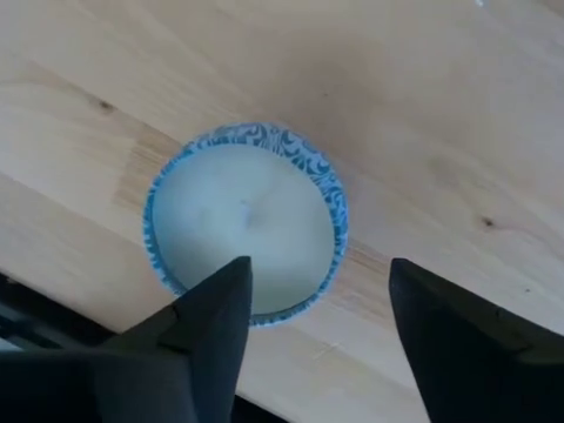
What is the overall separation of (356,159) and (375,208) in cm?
1.9

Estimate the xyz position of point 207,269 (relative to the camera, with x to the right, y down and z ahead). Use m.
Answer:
(-0.023, 0.018, 0.121)

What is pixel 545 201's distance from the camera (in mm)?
130

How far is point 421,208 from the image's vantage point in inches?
5.35

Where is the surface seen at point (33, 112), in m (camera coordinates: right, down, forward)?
(-0.093, -0.037, 0.144)

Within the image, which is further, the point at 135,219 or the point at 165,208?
the point at 135,219

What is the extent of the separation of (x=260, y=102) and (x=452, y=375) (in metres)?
0.099

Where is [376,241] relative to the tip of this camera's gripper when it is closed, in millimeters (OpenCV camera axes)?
(22, -7, 33)

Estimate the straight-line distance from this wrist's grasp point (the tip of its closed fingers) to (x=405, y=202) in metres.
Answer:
0.047

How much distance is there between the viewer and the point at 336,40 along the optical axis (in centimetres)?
12.3

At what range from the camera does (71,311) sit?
172 mm

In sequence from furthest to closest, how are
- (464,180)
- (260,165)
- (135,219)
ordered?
(135,219) → (464,180) → (260,165)

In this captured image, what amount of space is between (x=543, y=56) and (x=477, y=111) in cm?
2.4

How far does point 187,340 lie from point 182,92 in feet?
0.319

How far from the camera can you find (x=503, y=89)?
0.121 meters

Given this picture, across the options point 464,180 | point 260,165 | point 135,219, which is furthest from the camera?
point 135,219

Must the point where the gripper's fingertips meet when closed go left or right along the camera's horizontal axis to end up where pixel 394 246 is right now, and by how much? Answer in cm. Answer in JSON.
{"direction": "right", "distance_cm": 2.9}

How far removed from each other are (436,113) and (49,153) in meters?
0.143

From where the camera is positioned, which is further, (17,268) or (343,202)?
(17,268)

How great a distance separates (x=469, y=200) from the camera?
0.436ft

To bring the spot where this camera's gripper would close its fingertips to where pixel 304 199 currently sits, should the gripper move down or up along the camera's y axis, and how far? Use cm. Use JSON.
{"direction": "up", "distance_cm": 2.2}

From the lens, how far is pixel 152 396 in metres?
0.046

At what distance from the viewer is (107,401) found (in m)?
0.037

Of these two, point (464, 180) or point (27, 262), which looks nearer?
point (464, 180)

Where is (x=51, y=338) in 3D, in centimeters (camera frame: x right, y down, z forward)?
(-10.5, 5.8, 17.5)

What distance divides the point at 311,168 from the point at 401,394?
0.381 ft

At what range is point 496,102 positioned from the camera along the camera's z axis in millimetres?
122
